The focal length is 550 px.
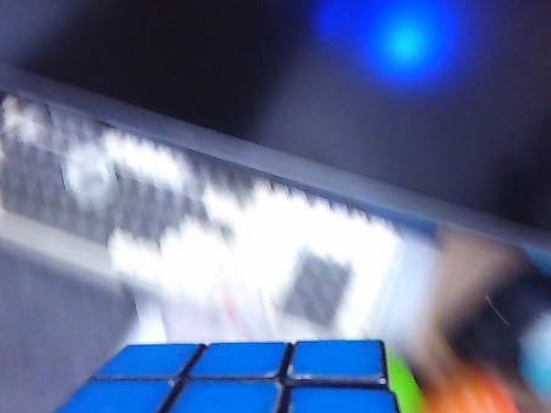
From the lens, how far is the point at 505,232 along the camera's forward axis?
0.379 metres

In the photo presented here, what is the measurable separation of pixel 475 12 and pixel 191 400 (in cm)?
25.3

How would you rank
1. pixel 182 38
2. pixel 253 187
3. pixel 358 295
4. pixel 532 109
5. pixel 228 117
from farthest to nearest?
pixel 253 187 > pixel 358 295 > pixel 228 117 > pixel 182 38 > pixel 532 109

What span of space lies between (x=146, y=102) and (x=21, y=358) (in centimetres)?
23.1

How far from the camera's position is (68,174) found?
1.775 feet

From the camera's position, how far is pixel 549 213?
0.356 metres

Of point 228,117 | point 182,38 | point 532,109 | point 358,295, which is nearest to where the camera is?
point 532,109

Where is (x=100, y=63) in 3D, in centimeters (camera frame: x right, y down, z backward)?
(-12.1, -9.9, -38.5)

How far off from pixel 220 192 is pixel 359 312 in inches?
6.99

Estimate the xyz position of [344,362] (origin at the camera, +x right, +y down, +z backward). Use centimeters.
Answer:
(1.3, 3.1, -10.7)

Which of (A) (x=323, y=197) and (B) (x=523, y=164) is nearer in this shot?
(B) (x=523, y=164)

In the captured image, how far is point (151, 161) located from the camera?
21.92 inches

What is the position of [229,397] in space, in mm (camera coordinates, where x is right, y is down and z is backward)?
(-8, 34, -96)

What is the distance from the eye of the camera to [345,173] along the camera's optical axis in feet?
1.261

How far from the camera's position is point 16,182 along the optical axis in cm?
54.1

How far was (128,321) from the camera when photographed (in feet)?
1.561

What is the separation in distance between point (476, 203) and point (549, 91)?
0.094 m

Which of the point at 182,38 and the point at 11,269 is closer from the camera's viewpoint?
the point at 182,38

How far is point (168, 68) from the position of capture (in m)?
0.369

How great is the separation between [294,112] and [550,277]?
288mm

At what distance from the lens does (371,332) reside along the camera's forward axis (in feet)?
1.553

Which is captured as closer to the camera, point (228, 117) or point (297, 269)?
point (228, 117)

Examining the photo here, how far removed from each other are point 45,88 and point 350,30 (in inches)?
9.65
